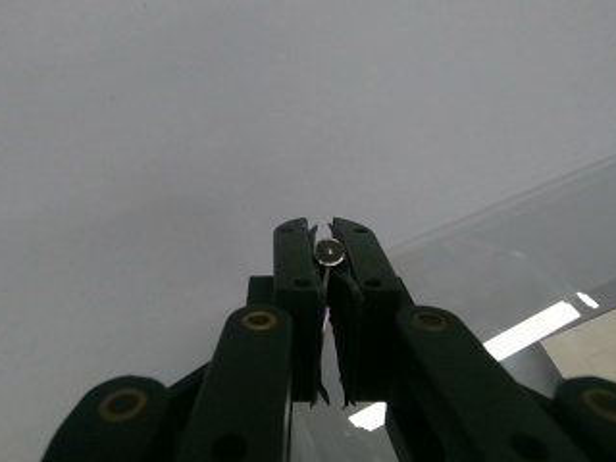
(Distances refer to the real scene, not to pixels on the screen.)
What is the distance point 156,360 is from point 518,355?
0.119m

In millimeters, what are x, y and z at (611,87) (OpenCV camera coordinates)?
(132, -63, 192)

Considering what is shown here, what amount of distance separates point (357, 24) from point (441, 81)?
0.045 meters

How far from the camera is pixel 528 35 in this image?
0.195 metres

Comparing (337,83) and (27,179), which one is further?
(337,83)

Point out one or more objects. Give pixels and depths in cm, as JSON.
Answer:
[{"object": "small metal pin", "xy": [332, 253], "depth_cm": 9.5}]

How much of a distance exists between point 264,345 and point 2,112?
0.156 meters

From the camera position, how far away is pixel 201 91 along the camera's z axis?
0.166 meters

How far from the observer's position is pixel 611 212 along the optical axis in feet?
0.565

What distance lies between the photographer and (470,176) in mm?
169

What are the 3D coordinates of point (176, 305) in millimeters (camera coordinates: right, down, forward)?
(-45, 25, 140)

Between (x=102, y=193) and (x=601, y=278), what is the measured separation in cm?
18.8

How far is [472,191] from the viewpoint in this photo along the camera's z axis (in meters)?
0.167

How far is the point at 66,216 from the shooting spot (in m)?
0.144

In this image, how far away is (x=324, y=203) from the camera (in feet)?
0.519

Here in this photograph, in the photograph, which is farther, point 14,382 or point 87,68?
point 87,68

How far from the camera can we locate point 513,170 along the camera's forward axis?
0.566ft

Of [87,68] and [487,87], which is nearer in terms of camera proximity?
[87,68]
